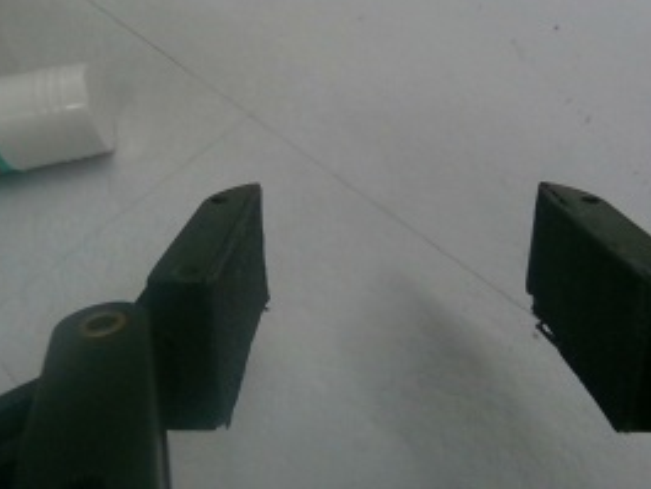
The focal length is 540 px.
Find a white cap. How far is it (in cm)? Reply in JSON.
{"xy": [50, 109], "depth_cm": 14.0}
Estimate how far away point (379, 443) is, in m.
0.118
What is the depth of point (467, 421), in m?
0.121
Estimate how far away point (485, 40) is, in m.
0.195
